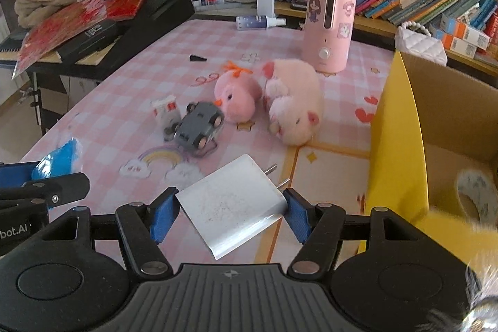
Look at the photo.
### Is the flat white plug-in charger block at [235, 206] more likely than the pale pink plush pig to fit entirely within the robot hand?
Yes.

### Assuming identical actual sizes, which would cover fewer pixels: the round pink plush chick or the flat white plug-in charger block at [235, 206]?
The round pink plush chick.

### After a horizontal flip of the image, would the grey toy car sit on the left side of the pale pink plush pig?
No.

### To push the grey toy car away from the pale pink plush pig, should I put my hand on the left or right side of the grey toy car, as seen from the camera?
Right.

